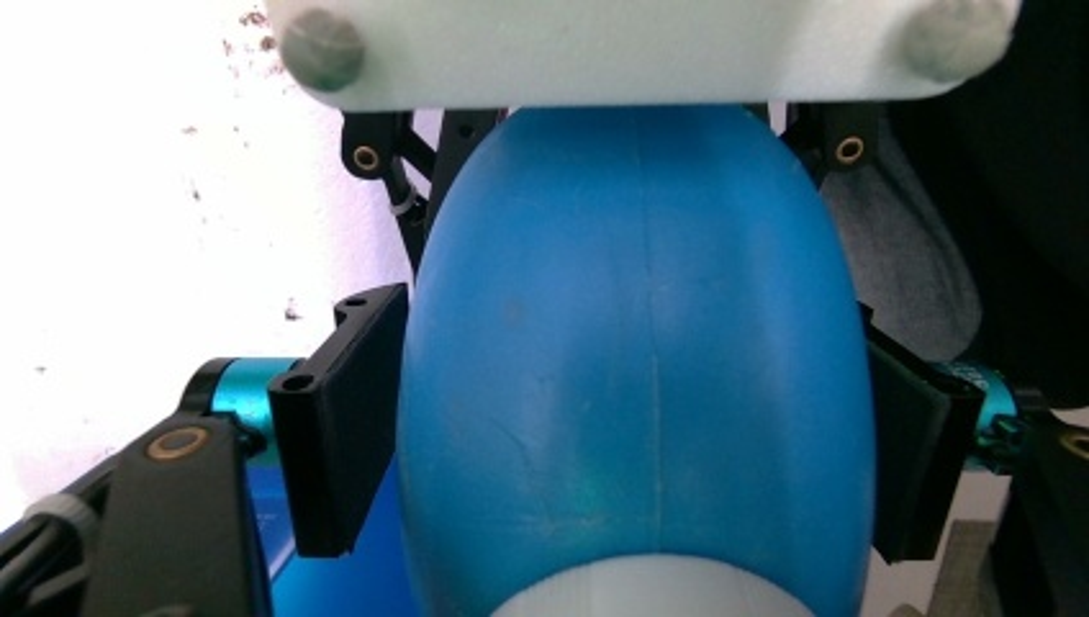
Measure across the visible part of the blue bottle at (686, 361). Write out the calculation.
Physical size ≈ 5.6 cm
Endpoints: (404, 361), (866, 361)
Apparent size = 866 - 404 = 462 px
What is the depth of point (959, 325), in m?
0.349
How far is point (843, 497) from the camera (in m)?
0.062
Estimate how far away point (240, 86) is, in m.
0.263
